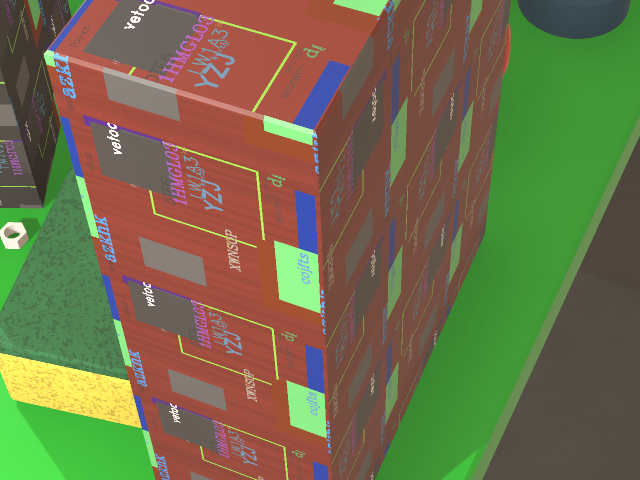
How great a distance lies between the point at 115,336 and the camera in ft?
1.525

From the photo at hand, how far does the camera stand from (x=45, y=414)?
492mm

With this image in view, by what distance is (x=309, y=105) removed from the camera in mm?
287

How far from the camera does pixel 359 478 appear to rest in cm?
44.3

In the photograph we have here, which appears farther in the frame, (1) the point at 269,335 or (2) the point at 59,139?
(2) the point at 59,139

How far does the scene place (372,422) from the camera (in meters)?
0.435

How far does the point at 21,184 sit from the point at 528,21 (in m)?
0.236

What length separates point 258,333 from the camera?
1.165 feet

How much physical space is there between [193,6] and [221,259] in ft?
0.210

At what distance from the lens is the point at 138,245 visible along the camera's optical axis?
0.346 meters

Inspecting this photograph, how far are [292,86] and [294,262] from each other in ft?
0.163

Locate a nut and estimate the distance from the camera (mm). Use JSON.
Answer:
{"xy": [11, 230], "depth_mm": 541}

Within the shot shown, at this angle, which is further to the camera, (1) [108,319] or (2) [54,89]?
(1) [108,319]

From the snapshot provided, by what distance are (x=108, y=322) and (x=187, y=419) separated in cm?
7.0

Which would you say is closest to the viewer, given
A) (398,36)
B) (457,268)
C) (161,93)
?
(161,93)

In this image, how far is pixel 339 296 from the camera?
1.125 feet

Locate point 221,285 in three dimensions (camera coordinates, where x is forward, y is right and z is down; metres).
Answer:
(0.344, -0.025, 0.012)

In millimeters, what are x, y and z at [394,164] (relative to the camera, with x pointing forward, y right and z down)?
(355, 19, -20)
